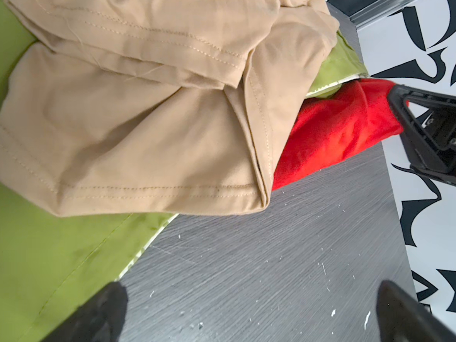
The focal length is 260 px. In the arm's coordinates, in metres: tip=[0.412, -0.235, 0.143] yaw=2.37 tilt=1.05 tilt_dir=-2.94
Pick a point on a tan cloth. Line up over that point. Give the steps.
Tan cloth: at (159, 85)
Where the gripper would land: (115, 276)
Error right in the image ≈ -0.012 m (measured parallel to the ground, though from here the point appears right of the landing spot)
Error up in the image ≈ 0.111 m
Image right, in the arm's axes = (cos(yaw), sin(yaw)) = (cos(2.37), sin(2.37)) = (-0.717, 0.697)
Image up, in the arm's axes = (-sin(yaw), cos(yaw)) = (-0.697, -0.717)
Move = error right × image right + error up × image up = -0.012 × (-0.717, 0.697) + 0.111 × (-0.697, -0.717) = (-0.069, -0.088) m
New position = tip + move = (0.412, -0.235) + (-0.069, -0.088) = (0.343, -0.323) m
Length of the move = √((-0.069)² + (-0.088)²) = 0.112 m
Lined up already (within 0.02 m)? 0.112 ≥ 0.02, so no
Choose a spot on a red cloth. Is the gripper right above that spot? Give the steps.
Red cloth: at (344, 123)
Where the gripper would land: (115, 276)
Error right in the image ≈ 0.139 m
Error up in the image ≈ 0.115 m
Image right, in the arm's axes = (cos(yaw), sin(yaw)) = (cos(2.37), sin(2.37)) = (-0.717, 0.697)
Image up, in the arm's axes = (-sin(yaw), cos(yaw)) = (-0.697, -0.717)
Move = error right × image right + error up × image up = 0.139 × (-0.717, 0.697) + 0.115 × (-0.697, -0.717) = (-0.180, 0.014) m
New position = tip + move = (0.412, -0.235) + (-0.180, 0.014) = (0.232, -0.221) m
Length of the move = √((-0.180)² + 0.014²) = 0.181 m
Lined up (within 0.02 m)? 0.181 ≥ 0.02, so no
